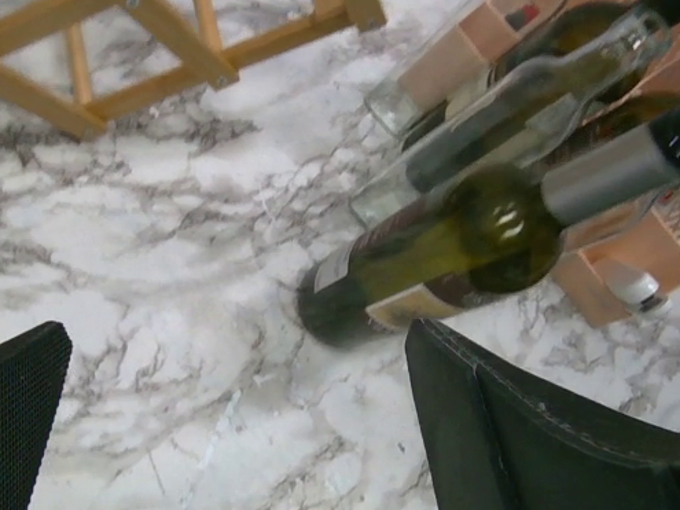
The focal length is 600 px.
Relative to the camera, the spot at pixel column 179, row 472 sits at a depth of 38.1cm.
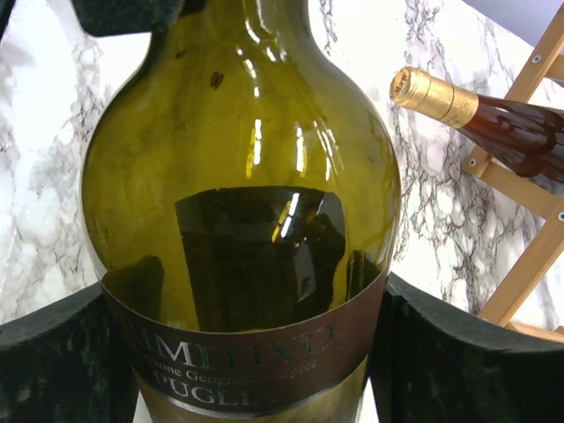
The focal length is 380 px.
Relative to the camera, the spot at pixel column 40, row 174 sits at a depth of 20.2cm.
